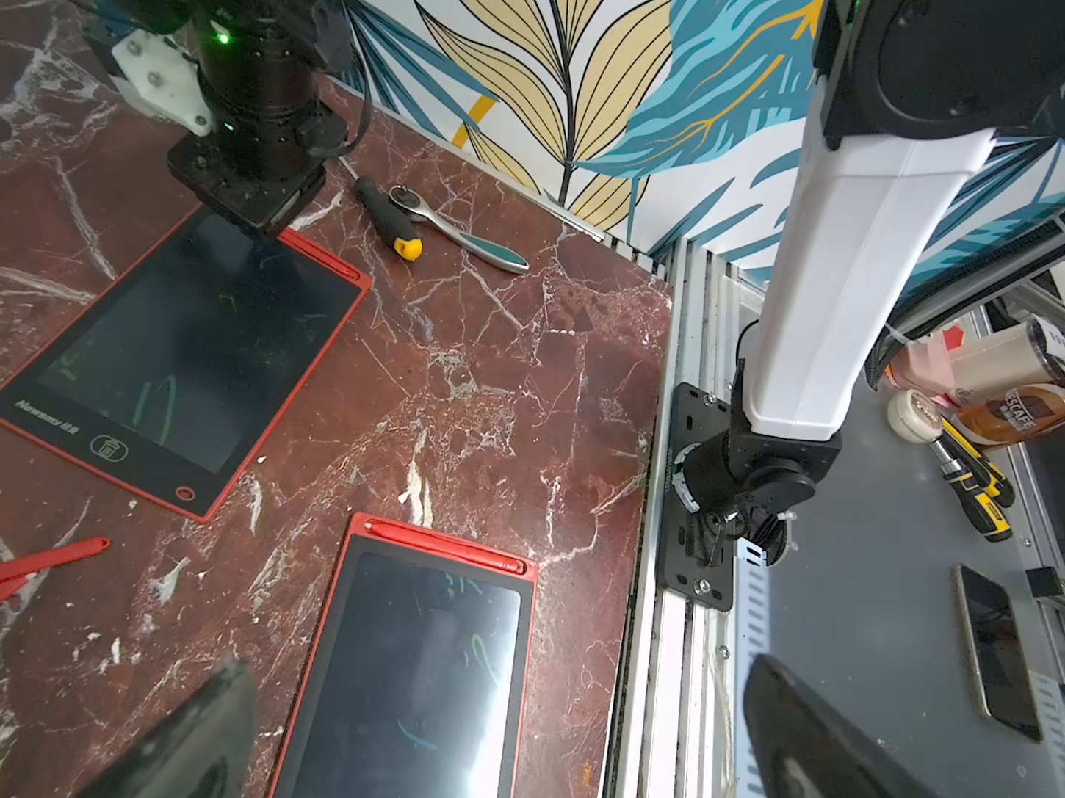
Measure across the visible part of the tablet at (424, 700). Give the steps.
Actual span: about 14.1 cm
Edge pixels: (305, 674), (519, 721)
Apparent span = sqrt((519 - 305)^2 + (721 - 674)^2) = 219 px
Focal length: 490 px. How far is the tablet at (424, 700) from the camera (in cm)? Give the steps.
Depth = focal length * actual span / apparent span = 490 * 14.1 / 219 = 31.5 cm
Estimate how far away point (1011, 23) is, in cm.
14.6
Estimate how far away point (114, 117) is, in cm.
40.8
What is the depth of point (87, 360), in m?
0.32
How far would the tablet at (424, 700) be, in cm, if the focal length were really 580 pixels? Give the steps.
Depth = focal length * actual span / apparent span = 580 * 14.1 / 219 = 37.3 cm
